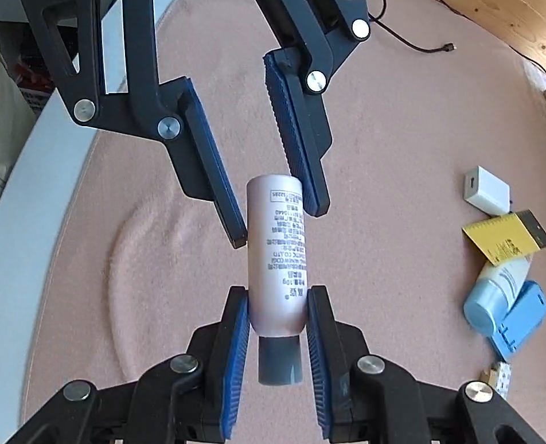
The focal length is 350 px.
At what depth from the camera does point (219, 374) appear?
7.5 centimetres

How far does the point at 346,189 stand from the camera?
0.898ft

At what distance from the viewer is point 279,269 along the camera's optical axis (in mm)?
106

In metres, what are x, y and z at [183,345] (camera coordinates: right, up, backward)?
(-0.055, -0.077, -0.207)

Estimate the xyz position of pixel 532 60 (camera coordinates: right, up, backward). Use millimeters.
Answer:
(485, 294, -476)

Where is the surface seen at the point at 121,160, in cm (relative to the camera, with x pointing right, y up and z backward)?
(-10.8, 4.3, -23.5)

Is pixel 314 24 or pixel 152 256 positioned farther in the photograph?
pixel 152 256

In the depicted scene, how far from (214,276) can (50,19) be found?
17.9cm

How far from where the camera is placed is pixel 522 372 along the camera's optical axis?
0.26m

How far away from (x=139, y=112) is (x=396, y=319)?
22.8cm

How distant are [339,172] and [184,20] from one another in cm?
20.7

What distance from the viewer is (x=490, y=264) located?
0.876ft

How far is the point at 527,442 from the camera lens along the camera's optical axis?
0.04 metres

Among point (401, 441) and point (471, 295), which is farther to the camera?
point (471, 295)

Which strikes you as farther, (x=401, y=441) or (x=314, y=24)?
(x=314, y=24)

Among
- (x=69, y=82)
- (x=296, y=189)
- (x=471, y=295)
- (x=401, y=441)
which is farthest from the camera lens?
(x=471, y=295)

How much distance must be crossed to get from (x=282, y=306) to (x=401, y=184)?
0.730 ft

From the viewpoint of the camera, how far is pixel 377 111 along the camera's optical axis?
312 mm

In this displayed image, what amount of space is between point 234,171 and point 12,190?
0.17 meters

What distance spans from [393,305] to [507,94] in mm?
383

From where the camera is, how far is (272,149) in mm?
268

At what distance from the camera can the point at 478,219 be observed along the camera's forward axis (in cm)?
30.3

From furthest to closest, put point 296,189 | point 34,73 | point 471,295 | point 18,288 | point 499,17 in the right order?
point 34,73 → point 499,17 → point 471,295 → point 18,288 → point 296,189
